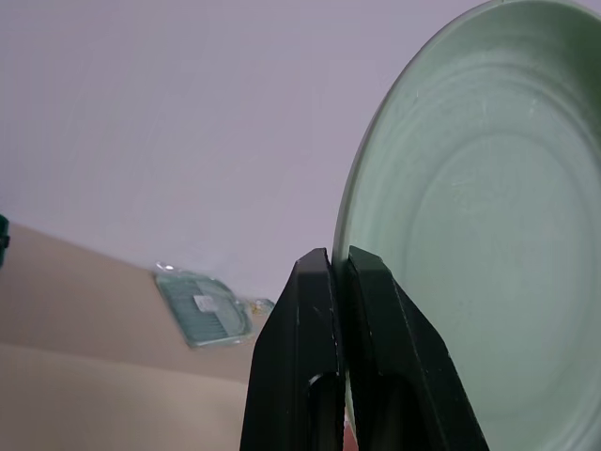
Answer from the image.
Estimate the distance between the camera and the point at (459, 51). It's about 11.7 cm away.
am i right that the point at (448, 85) is further from camera than the point at (537, 196) No.
checking depth order, the point at (575, 214) or the point at (445, 65) nearer the camera? The point at (445, 65) sits closer.
What's the depth to the point at (354, 173)? Roughly 10.1 cm from the viewpoint.
Let me know the depth of the point at (584, 152). The camera is 15.9 cm from the point at (584, 152).
The point at (354, 173) is how far from the point at (537, 196)? Somewhere around 9.3 cm.
How far are the point at (445, 65) and the point at (459, 51) from each other? About 0.6 cm.
